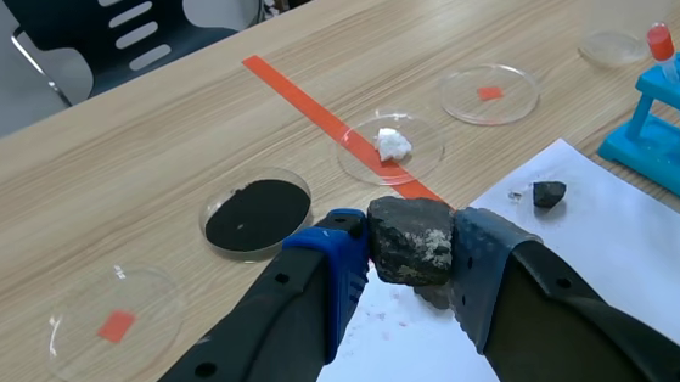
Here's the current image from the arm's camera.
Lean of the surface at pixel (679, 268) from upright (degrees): 89
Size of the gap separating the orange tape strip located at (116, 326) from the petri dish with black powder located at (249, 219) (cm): 7.0
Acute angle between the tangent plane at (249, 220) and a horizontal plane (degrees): 3
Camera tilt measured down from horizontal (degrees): 45
